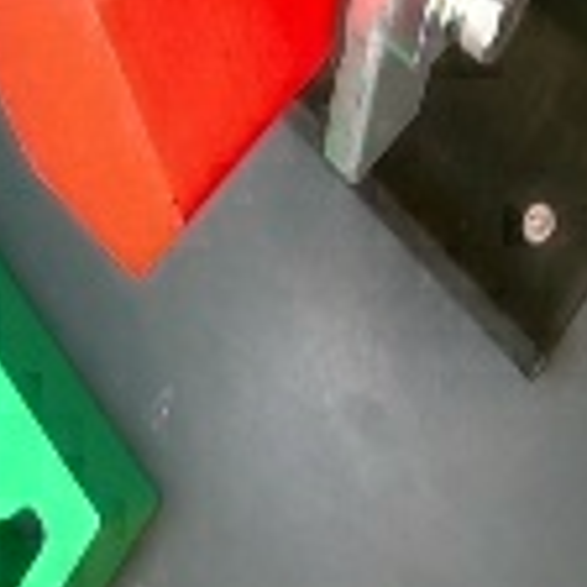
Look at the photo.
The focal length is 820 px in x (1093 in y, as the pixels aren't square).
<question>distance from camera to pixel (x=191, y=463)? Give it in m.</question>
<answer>About 0.332 m</answer>
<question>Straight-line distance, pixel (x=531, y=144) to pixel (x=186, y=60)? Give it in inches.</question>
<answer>About 8.2 in</answer>
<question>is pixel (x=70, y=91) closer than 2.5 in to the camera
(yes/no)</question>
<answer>No</answer>
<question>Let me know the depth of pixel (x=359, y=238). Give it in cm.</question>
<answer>About 31.7 cm</answer>
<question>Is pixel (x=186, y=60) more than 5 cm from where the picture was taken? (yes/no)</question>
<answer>Yes</answer>
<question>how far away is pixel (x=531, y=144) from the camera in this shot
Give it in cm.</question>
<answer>About 29.4 cm</answer>
